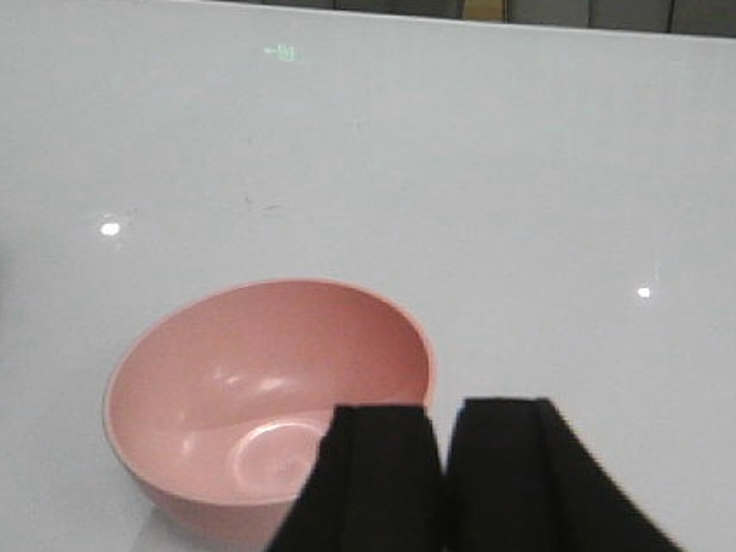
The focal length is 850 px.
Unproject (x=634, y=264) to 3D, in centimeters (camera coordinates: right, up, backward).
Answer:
(16.1, 0.7, -50.8)

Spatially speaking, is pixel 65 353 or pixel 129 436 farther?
pixel 65 353

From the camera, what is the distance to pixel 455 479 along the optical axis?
0.093 metres

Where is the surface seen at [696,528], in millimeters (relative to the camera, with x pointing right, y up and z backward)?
(138, -105, -357)

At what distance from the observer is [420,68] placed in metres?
0.761

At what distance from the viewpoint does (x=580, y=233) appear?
536mm

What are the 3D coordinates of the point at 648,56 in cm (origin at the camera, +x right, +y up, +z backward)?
(25.6, 20.1, -76.0)

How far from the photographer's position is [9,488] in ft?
1.297

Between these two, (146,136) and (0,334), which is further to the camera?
(146,136)

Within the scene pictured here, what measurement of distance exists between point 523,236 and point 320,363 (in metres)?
0.185

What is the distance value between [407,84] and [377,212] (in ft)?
0.688

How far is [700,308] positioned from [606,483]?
412mm

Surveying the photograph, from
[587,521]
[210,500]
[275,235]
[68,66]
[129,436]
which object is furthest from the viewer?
[68,66]

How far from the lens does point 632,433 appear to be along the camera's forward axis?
1.314 feet

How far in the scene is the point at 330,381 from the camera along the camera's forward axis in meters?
0.411

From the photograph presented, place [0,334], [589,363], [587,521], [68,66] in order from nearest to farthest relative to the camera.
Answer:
[587,521]
[589,363]
[0,334]
[68,66]

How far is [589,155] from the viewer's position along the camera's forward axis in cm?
61.8

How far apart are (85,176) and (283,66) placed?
0.746 ft

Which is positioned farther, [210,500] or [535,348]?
[535,348]

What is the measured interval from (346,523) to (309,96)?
2.165 ft

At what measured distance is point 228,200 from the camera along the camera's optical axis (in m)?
0.587

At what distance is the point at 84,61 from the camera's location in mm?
797

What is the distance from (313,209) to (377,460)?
1.586 ft
